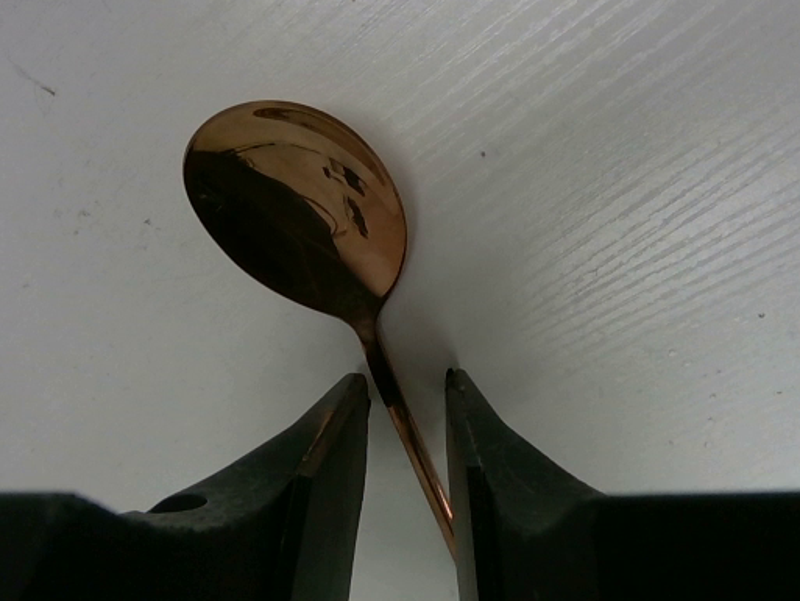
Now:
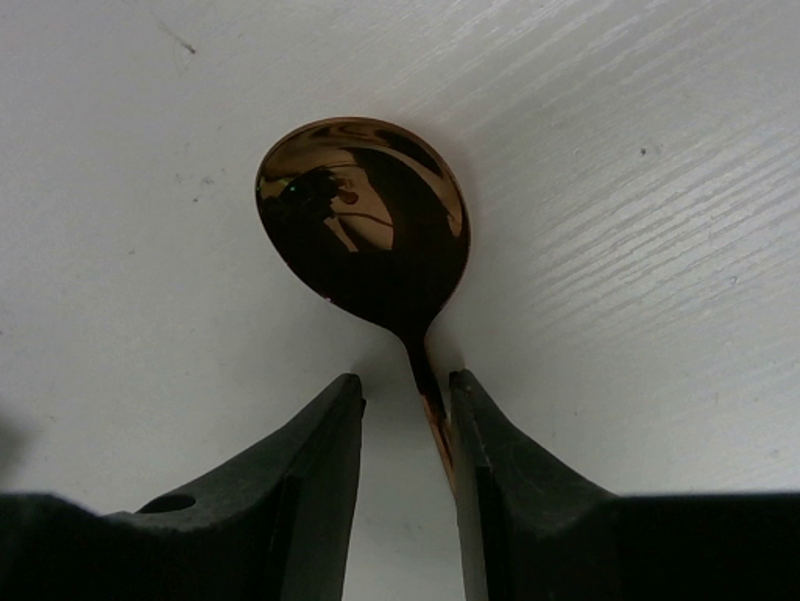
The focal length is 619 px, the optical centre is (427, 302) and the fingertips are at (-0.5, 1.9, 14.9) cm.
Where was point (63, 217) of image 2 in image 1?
out of view
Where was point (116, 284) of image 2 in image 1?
[16, 317]
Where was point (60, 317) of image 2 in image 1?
out of view
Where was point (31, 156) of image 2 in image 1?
out of view
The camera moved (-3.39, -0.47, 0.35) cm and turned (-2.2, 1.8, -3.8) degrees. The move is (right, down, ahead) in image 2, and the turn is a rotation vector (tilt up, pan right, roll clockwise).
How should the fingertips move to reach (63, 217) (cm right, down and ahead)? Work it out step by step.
Same point in image 1: out of view, so can't triangulate
Depth by eye: about 14.0 cm
Right of the camera = (x - centre x) * depth / focal length = (63 - 427) * 14.0 / 619 = -8.2 cm
Down from the camera = (y - centre y) * depth / focal length = (217 - 302) * 14.0 / 619 = -1.9 cm
From the fingertips = (right, down, depth) - fingertips = (-8.2, -1.9, 14.0) - (-0.5, 1.9, 14.9) = (-7.7, -3.8, -0.9) cm
Between the fingers? no
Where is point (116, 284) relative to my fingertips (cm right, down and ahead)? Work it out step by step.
Same point in image 1: (16, 317)
Lens distortion: small
With the camera's turn undone = (16, 317) rotated by (2.2, -1.8, 3.8) degrees = (-12, 265)
Disparity in x = -12 - 116 = -128 px
Pixels from centre = -12 - 427 = -439 px
Depth = (focal length * move right - pixels from centre * move ahead) / disparity = (619 * (-3.39) - (-439) * 0.35) / (-128) = (-2098.41 - (-153.65)) / (-128) = -1944.76 / (-128) = 15.2 cm
Right of the camera = (x - centre x) * depth / focal length = (116 - 427) * 15.2 / 619 = -7.6 cm
Down from the camera = (y - centre y) * depth / focal length = (284 - 302) * 15.2 / 619 = -0.4 cm
From the fingertips = (right, down, depth) - fingertips = (-7.6, -0.4, 15.2) - (-0.5, 1.9, 14.9) = (-7.1, -2.3, 0.3) cm
Between the fingers? no
